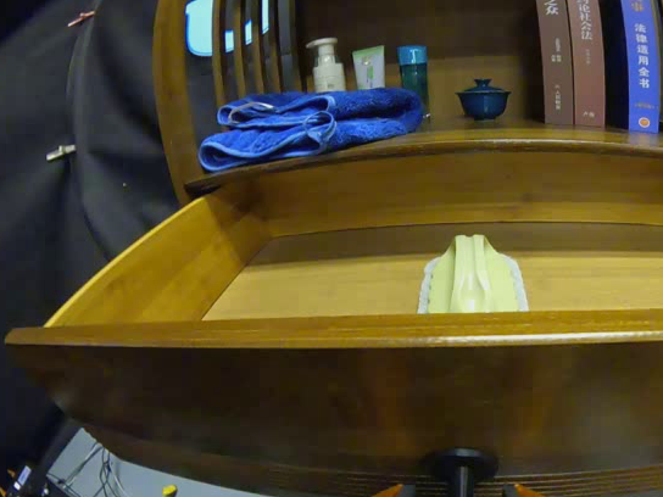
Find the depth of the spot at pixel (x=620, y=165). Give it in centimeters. The camera is 31.5 centimeters from the spot at pixel (x=620, y=165).
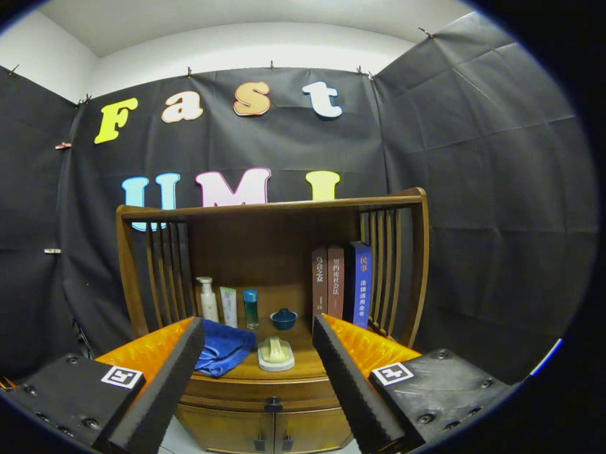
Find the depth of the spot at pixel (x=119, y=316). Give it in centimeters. The camera is 92.8 centimeters from the spot at pixel (x=119, y=316).
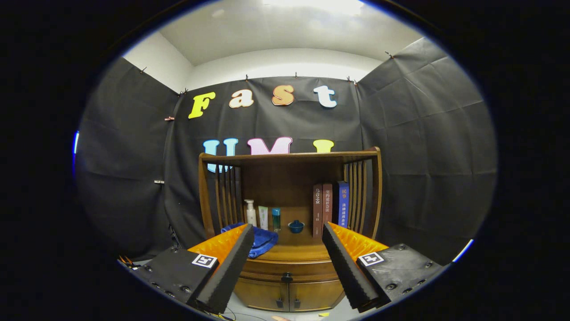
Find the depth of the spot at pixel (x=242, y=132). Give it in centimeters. The camera is 113.7 centimeters from the spot at pixel (x=242, y=132).
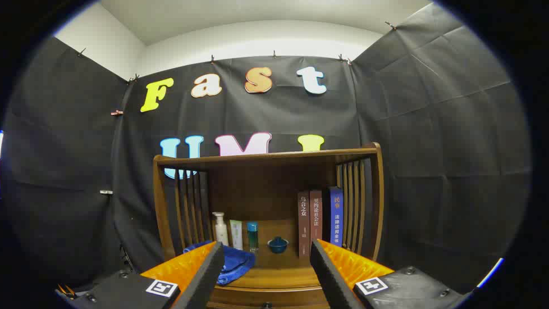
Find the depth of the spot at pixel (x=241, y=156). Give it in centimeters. The camera is 39.3 centimeters from the spot at pixel (x=241, y=156).
